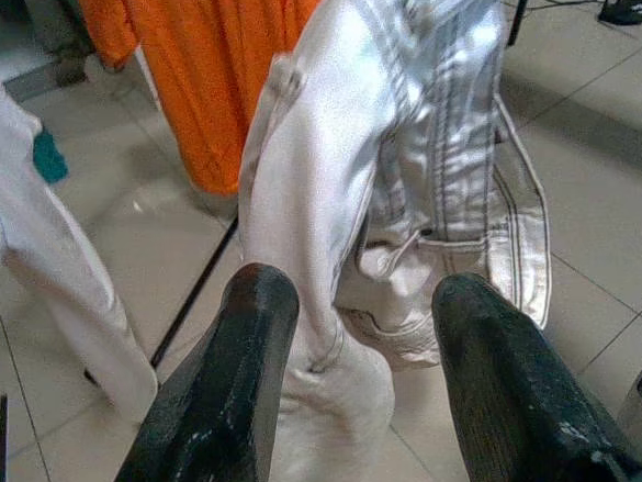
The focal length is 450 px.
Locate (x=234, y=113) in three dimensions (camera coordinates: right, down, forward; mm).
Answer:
(-170, -249, 881)

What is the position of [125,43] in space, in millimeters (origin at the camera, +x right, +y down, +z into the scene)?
(-341, -345, 787)

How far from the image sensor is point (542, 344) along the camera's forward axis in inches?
2.71

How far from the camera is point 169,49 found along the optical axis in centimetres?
79.1

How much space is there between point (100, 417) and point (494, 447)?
991 millimetres

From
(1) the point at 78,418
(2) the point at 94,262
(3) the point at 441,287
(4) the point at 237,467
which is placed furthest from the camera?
(1) the point at 78,418

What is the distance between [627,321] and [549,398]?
1058mm

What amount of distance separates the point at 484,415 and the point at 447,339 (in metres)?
0.023

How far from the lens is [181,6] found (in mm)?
735

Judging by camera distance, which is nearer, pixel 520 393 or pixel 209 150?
pixel 520 393

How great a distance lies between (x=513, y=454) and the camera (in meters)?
0.061

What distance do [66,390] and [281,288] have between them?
3.341 feet

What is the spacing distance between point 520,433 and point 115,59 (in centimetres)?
91.7

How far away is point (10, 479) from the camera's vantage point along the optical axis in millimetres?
838

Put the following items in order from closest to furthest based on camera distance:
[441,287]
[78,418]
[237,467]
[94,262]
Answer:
[237,467], [441,287], [94,262], [78,418]

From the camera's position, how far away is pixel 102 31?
30.36 inches

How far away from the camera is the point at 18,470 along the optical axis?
0.845m

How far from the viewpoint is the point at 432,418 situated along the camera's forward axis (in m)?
0.826

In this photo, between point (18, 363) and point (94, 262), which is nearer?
point (94, 262)

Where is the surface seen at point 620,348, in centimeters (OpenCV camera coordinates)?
(60.3, 21.7, 88.0)

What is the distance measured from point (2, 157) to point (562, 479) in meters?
0.587

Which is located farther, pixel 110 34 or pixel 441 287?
pixel 110 34

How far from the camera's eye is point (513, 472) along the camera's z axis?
0.201ft
